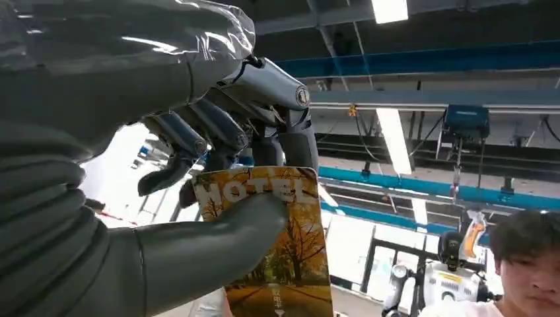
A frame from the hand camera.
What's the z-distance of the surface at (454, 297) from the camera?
1.49m
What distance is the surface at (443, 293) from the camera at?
1.52m
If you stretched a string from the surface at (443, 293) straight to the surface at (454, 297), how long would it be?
0.05m
